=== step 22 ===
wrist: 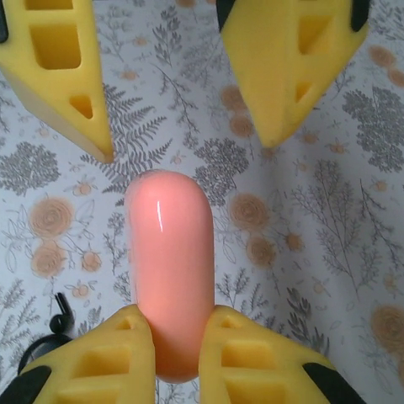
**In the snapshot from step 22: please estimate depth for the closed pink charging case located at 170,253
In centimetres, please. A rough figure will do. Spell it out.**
Eight centimetres

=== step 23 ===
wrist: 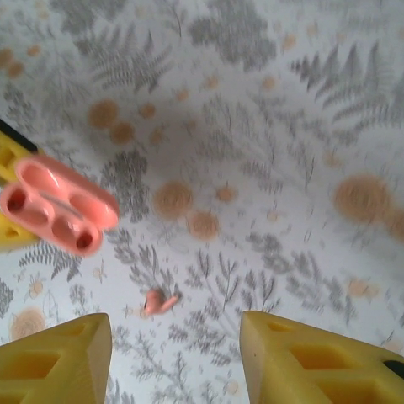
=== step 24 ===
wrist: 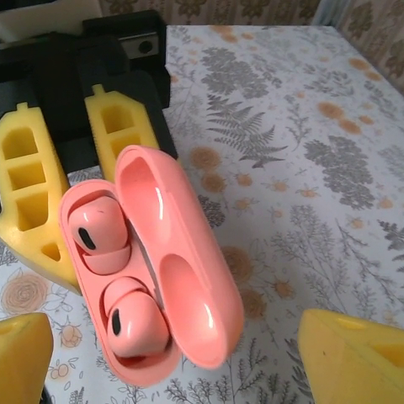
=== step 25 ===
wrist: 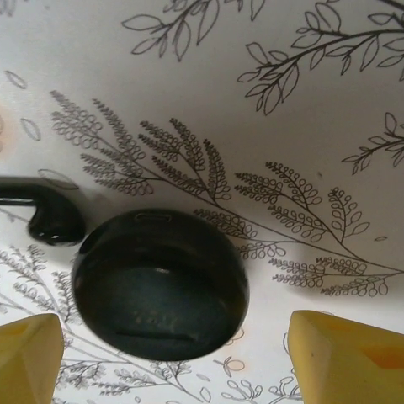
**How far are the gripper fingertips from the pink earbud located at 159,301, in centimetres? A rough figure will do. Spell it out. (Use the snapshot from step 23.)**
Twenty-two centimetres

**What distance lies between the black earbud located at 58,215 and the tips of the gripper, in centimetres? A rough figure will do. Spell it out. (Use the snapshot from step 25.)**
Five centimetres

